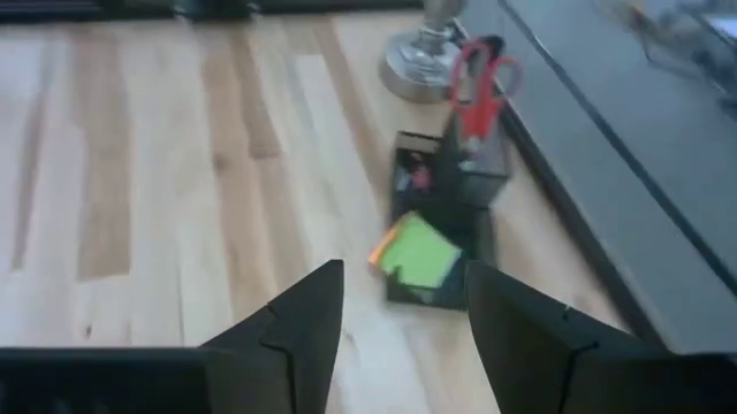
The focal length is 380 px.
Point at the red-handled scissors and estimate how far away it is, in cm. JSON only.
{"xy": [477, 113], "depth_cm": 39.9}
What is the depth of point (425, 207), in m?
0.43
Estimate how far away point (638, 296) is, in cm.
42.0
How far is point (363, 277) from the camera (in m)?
0.40
